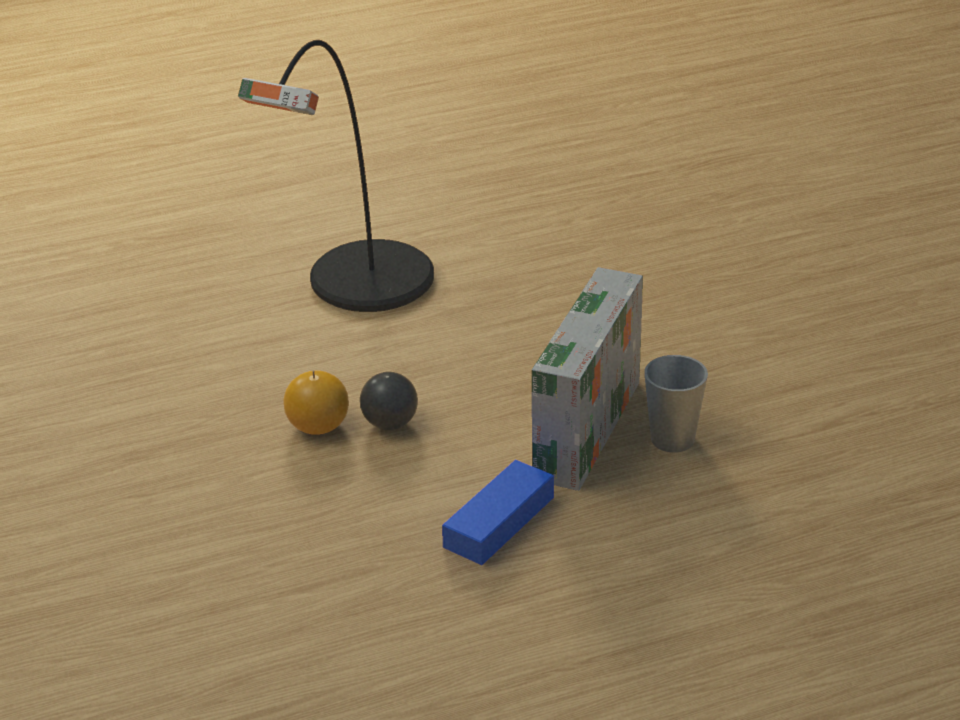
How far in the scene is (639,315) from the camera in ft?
7.14

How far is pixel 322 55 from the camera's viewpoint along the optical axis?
9.980 feet

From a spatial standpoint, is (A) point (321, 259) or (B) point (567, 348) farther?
(A) point (321, 259)

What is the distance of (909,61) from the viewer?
9.752 ft

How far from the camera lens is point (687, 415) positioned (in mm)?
2090

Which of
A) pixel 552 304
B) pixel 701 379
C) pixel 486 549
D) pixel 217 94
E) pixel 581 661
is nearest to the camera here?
pixel 581 661

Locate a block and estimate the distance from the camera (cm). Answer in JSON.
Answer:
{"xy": [498, 512], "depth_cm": 198.8}

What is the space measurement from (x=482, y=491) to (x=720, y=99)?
1.09 meters

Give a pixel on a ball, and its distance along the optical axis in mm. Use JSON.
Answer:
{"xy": [388, 400], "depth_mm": 2129}

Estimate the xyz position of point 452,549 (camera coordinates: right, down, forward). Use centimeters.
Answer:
(-3.0, 20.8, 198.4)

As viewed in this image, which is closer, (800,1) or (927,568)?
(927,568)

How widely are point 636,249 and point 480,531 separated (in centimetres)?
67.5

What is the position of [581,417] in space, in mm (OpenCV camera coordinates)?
(113, 64, 2017)

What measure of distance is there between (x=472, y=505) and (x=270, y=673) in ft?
1.00

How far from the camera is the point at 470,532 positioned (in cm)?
196.1

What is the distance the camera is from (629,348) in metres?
2.16

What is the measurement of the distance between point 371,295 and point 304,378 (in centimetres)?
27.5

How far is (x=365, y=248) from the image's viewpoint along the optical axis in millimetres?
2488

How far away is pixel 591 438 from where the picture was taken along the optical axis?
2.08m
